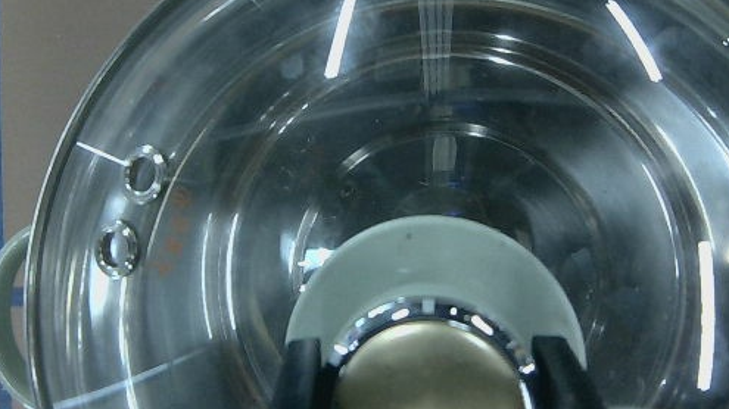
How much approach distance remains between the fingertips and the lid at column 673, row 214, in centimeters? Answer in a sentence.
The approach-axis offset between the TCP and the lid at column 673, row 214 is 7.6cm.
The gripper must shift which way to line up with the lid at column 673, row 214, left or right? Answer in a sentence.
To reach the lid at column 673, row 214, the hand has to go right.
